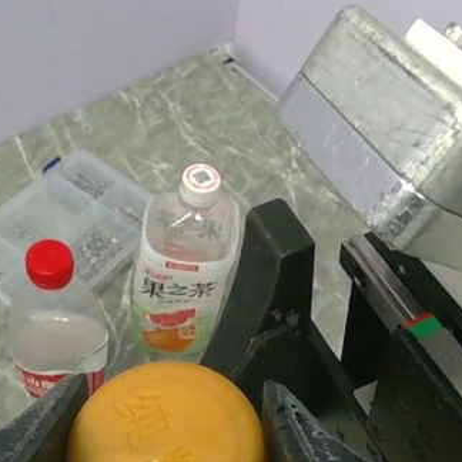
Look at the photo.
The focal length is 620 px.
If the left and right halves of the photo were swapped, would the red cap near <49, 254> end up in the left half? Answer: no
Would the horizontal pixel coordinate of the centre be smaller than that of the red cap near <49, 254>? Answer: no
